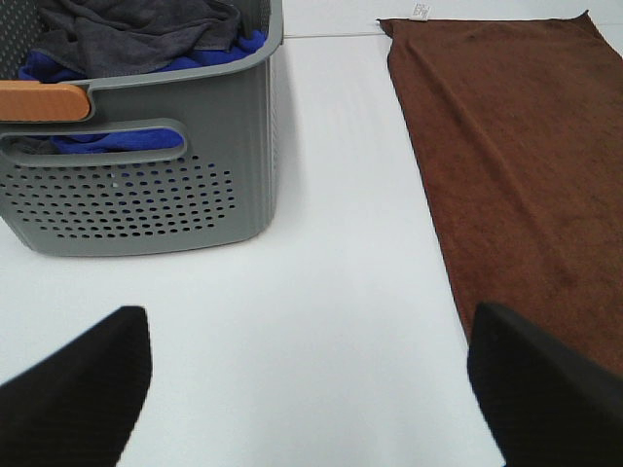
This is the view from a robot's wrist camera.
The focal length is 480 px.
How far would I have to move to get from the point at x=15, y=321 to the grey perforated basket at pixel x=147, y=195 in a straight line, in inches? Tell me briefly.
Around 6.2 in.
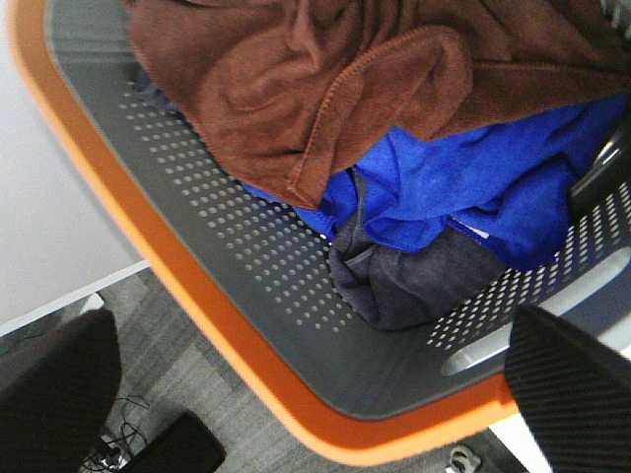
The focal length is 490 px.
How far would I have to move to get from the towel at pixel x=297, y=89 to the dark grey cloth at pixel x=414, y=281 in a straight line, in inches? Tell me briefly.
Around 6.3 in.
